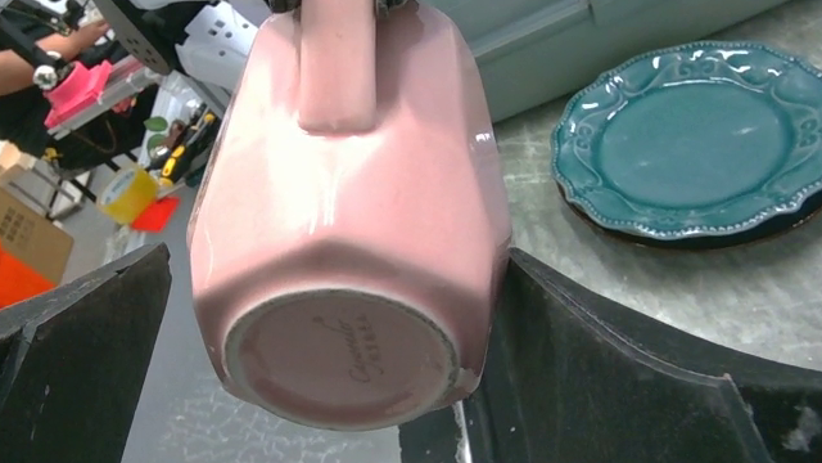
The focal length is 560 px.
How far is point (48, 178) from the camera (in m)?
3.10
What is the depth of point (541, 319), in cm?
11.3
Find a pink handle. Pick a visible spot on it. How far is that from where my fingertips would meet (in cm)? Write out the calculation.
Where the fingertips would meet: at (328, 259), depth ≈ 14.9 cm
Pink handle: at (338, 108), depth ≈ 10.9 cm
Ahead = object depth - fingertip depth = 10.9 - 14.9 = -4.0 cm
Right of the fingertips ≈ 0.3 cm
Down from the fingertips ≈ -3.4 cm
Distance = sqrt(ahead^2 + right^2 + down^2) = sqrt((-4.0)^2 + 0.3^2 + (-3.4)^2) = 5.3 cm
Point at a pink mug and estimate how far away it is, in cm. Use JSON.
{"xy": [349, 223], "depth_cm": 9.8}
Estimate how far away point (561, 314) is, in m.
0.10
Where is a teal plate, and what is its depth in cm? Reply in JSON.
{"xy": [705, 136], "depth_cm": 44.4}
